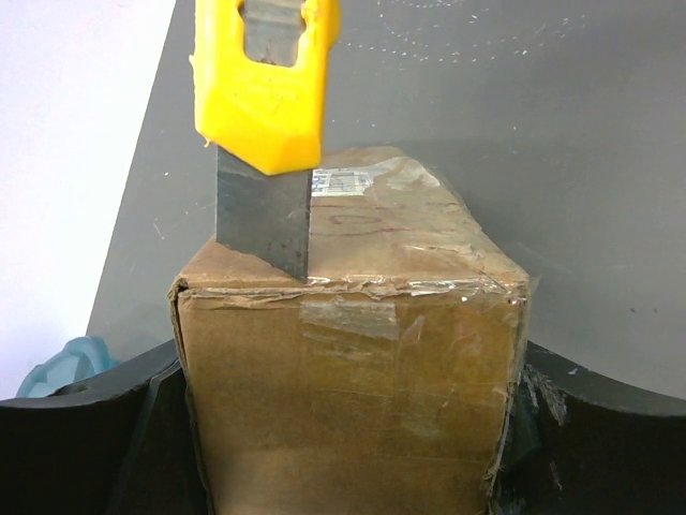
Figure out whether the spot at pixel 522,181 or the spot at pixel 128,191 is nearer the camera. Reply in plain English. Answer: Checking the spot at pixel 128,191 against the spot at pixel 522,181, the one with less depth is the spot at pixel 522,181.
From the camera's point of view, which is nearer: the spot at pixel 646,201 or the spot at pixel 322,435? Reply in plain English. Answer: Of the spot at pixel 646,201 and the spot at pixel 322,435, the shallower in depth is the spot at pixel 322,435.
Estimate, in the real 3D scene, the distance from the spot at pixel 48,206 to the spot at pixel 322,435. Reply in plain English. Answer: Straight-line distance, the spot at pixel 48,206 to the spot at pixel 322,435: 66.6 cm.
